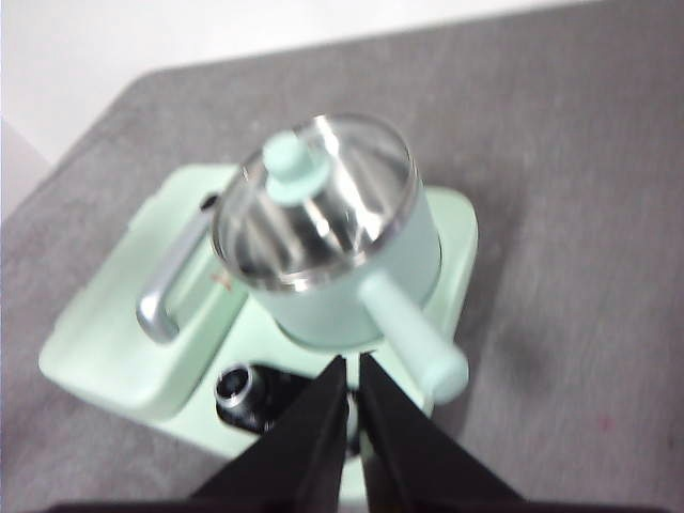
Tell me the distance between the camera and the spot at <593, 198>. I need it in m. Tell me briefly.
The depth of the spot at <593, 198> is 0.433 meters.
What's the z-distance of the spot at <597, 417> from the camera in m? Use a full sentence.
In camera coordinates, the spot at <597, 417> has a depth of 0.325 meters.
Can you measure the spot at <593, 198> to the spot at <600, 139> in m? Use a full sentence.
Taking depth into account, the spot at <593, 198> and the spot at <600, 139> are 0.078 meters apart.
